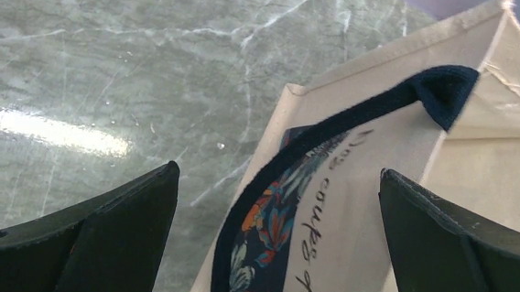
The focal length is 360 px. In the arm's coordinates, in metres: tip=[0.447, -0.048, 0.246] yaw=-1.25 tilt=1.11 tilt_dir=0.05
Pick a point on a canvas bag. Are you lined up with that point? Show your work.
Canvas bag: at (509, 162)
Where the gripper would land if it went straight down: (174, 181)
Gap right in the picture ≈ 0.229 m
Gap up in the picture ≈ 0.018 m
Picture right, in the arm's axes = (cos(yaw), sin(yaw)) = (cos(-1.25), sin(-1.25)) = (0.315, -0.949)
Picture up, in the arm's axes = (-sin(yaw), cos(yaw)) = (0.949, 0.315)
Move = gap right * picture right + gap up * picture up = 0.229 * (0.315, -0.949) + 0.018 * (0.949, 0.315) = (0.089, -0.212) m
Target = tip + move = (0.447, -0.048) + (0.089, -0.212) = (0.536, -0.260) m
Length of the move = sqrt(0.089^2 + (-0.212)^2) = 0.230 m
Lined up (within 0.02 m)? 0.230 >= 0.02, so no
